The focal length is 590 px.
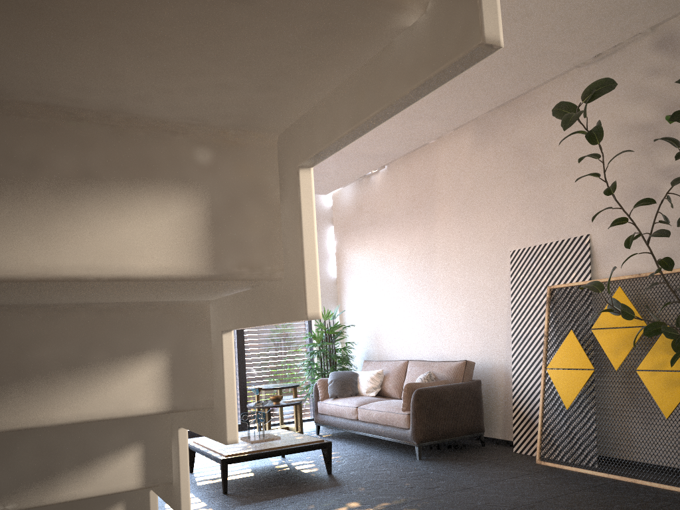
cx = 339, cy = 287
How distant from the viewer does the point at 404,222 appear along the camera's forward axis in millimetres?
7719

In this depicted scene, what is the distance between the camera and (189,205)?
0.64 meters

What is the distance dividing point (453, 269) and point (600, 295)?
1.98 metres

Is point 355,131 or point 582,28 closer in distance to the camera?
point 355,131

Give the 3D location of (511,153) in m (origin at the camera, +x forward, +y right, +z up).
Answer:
(6.07, 1.77, 1.38)

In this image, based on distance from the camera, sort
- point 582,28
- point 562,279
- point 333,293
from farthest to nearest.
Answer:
point 333,293 → point 562,279 → point 582,28

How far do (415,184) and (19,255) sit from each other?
7.19 meters

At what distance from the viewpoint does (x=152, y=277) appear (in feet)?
2.02

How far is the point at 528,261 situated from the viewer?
586 centimetres

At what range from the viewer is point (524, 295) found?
19.3ft

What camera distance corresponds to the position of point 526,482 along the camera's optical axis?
4664 mm

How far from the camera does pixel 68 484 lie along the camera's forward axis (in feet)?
3.52

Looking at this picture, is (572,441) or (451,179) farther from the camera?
(451,179)

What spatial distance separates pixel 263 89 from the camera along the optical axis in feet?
1.86

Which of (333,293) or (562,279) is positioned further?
(333,293)

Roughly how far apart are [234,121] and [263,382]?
8314 mm

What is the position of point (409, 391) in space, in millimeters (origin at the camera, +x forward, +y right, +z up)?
(5915, 698, -1047)

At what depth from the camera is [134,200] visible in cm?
61

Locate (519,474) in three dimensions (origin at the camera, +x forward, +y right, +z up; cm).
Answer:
(493, 151, -157)

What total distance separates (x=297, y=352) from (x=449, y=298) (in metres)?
2.99

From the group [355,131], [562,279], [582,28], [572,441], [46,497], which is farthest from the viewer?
[562,279]

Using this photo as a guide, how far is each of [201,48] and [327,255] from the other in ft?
28.9

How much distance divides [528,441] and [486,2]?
19.0 ft
